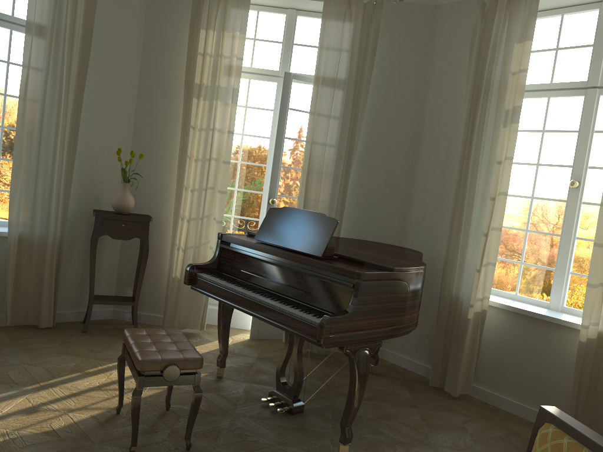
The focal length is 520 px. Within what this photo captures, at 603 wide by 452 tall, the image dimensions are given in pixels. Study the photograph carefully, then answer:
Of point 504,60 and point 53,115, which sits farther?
point 53,115

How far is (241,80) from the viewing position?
5.46 metres

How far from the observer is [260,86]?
5459 mm

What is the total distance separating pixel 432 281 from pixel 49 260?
3497 millimetres

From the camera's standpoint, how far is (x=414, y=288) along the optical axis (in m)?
3.34

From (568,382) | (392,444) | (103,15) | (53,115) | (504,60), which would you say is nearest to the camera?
(392,444)

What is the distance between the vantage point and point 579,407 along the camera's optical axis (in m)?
3.76

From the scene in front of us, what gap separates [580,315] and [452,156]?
67.5 inches

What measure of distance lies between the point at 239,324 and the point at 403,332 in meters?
2.67

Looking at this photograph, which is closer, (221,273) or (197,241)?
(221,273)

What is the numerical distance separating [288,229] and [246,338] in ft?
6.79

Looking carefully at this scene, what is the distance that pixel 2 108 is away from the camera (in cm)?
473

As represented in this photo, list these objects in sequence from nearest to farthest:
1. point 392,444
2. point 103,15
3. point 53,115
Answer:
1. point 392,444
2. point 53,115
3. point 103,15

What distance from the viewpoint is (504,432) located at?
3.86 metres

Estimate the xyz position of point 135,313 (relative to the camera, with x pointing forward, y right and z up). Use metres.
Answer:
(4.98, -1.59, -0.84)

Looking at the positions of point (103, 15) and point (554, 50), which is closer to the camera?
point (554, 50)

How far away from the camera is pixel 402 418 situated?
3.85 meters

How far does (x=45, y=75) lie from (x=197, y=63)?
52.4 inches

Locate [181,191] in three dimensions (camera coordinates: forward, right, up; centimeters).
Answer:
(513, -118, 34)

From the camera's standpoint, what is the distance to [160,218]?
5279 millimetres

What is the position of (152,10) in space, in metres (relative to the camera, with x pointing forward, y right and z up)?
(5.15, -1.47, 2.12)

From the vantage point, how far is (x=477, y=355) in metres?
4.36

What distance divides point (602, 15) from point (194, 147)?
3.68m
